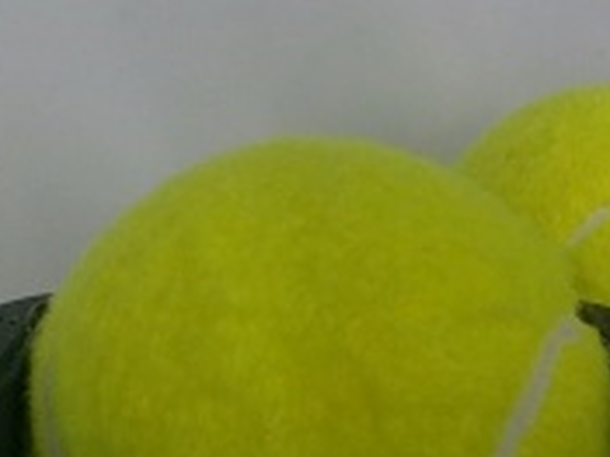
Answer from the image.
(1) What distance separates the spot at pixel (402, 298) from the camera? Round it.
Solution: Depth: 7 centimetres.
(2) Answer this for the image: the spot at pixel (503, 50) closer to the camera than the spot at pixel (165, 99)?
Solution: No.
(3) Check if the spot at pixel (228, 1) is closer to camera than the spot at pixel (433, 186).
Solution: No.
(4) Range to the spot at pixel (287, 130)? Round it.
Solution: Around 17 centimetres.
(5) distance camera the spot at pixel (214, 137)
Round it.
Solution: Its depth is about 17 centimetres.
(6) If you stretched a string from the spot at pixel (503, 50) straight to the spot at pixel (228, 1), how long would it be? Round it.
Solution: About 7 centimetres, straight-line.
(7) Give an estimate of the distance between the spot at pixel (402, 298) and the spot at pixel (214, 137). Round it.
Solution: It's about 10 centimetres.
